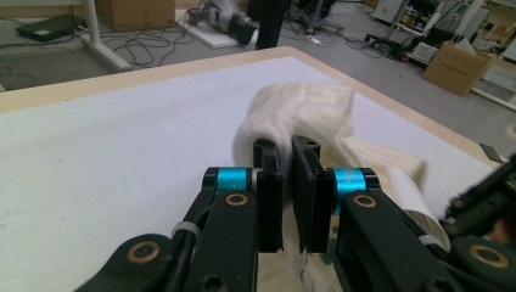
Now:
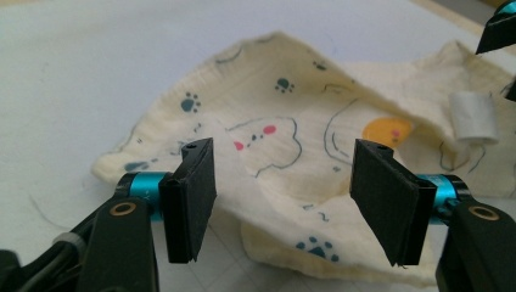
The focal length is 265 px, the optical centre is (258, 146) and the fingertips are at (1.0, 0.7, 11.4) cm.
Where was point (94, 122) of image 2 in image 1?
[99, 216]
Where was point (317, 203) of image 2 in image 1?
out of view
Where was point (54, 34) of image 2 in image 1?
[67, 133]
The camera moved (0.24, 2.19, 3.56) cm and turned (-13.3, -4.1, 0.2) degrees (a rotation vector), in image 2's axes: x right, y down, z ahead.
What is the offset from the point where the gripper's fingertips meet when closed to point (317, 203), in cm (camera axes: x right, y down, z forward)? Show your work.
In image 1: out of view, so can't triangulate
Depth by eye ~ 13.9 cm
Right of the camera = (x - centre x) * depth / focal length = (317 - 258) * 13.9 / 265 = 3.1 cm
Down from the camera = (y - centre y) * depth / focal length = (203 - 146) * 13.9 / 265 = 3.0 cm
Offset = (right, down, depth) - fingertips = (3.1, 3.0, 13.9) - (1.0, 0.7, 11.4) = (2.1, 2.3, 2.5) cm
Is that point where the fingertips would close? no
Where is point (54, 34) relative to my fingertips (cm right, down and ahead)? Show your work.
In image 1: (67, 133)
Lens distortion: small
Without the rotation = (67, 133) rotated by (13.3, 4.1, -0.2) degrees = (88, 72)
Shift in y = 72 - 34 = 38 px
Pixels from centre = 72 - 146 = -74 px
Depth = (focal length * move down - pixels from centre * move ahead) / shift = (265 * 2.19 - (-74) * 3.56) / 38 = (580.35 - (-263.44)) / 38 = 843.79 / 38 = 22.2 cm
Right of the camera ~ -17.3 cm
Down from the camera ~ -9.4 cm
Offset = (right, down, depth) - fingertips = (-17.3, -9.4, 22.2) - (1.0, 0.7, 11.4) = (-18.3, -10.1, 10.8) cm
Is that point where the fingertips would close? no
